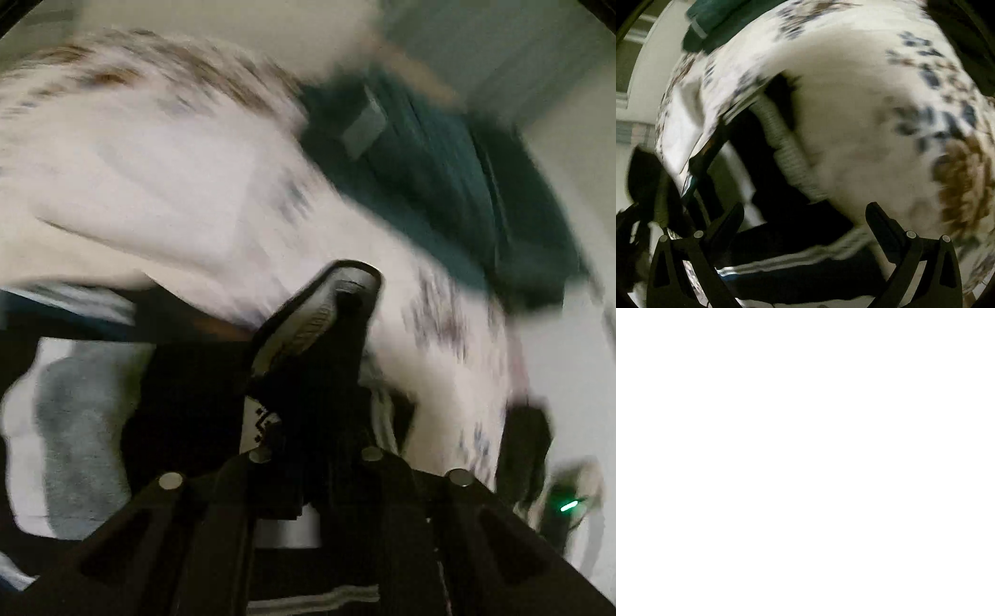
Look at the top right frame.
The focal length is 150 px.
What depth does the camera see point <872, 210> at? [m] No need to be exact. Return JSON.
=> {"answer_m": 0.08}
What is the depth value of point <877, 229>? [m] No need to be exact. Return JSON.
=> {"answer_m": 0.08}
Let me know the depth of point <708, 235>. [m] No need to be exact. Return JSON.
=> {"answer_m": 0.06}
Judging from the image, how far is point <708, 235> from point <872, 210>? [m] No need to be exact. Return JSON.
=> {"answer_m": 0.10}
